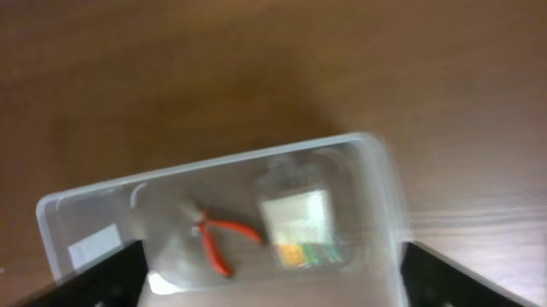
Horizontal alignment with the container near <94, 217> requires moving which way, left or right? Should be left.
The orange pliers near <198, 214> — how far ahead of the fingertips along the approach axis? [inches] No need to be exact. 8 in in the pointing direction.
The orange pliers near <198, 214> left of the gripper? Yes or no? yes
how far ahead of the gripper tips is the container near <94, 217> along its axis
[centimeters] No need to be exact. 18 cm in the pointing direction.
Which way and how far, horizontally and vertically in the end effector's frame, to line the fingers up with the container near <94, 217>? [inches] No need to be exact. To center the container near <94, 217> on the tool axis, the gripper moves 8 in to the left and 5 in down.
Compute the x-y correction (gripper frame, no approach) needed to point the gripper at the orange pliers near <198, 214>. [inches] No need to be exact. It's 4 in to the left and 6 in down.
